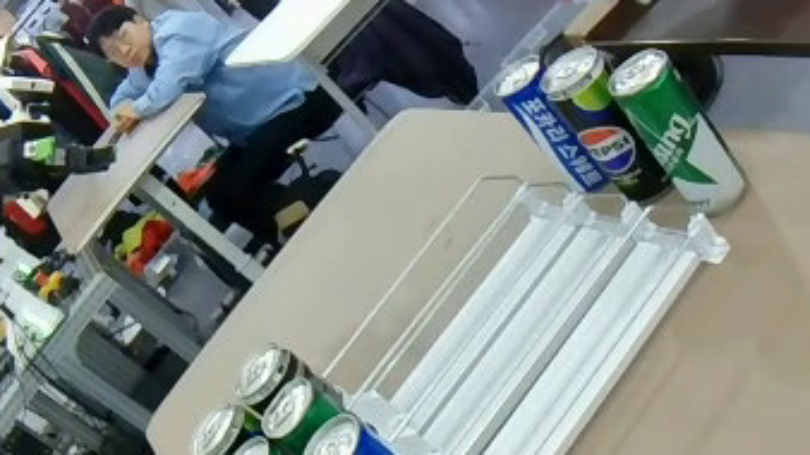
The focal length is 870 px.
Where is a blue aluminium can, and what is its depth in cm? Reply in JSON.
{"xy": [518, 89], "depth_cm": 72.5}
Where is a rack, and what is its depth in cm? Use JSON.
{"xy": [509, 341], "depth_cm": 72.9}
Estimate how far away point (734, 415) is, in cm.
54.1
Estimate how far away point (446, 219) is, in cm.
94.1
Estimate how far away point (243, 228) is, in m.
3.214
